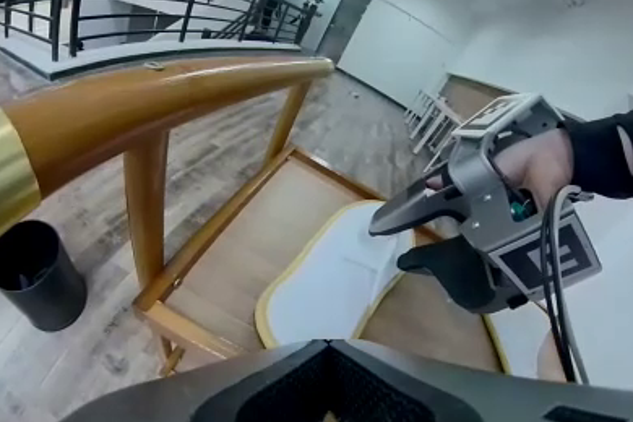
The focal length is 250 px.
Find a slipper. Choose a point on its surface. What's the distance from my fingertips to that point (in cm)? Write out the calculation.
Where the fingertips would meet: at (340, 335), depth ≈ 11.0 cm
Slipper: at (327, 279), depth ≈ 21.5 cm
Forward = object depth − fingertip depth = 21.5 − 11.0 = 10.5 cm
Right of the fingertips ≈ -0.5 cm
Down from the fingertips ≈ -0.2 cm
Distance = √(forward² + right² + down²) = √(10.5² + (-0.5)² + (-0.2)²) = 10.5 cm
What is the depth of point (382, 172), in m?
2.236
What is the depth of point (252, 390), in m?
0.067
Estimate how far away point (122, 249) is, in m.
0.740
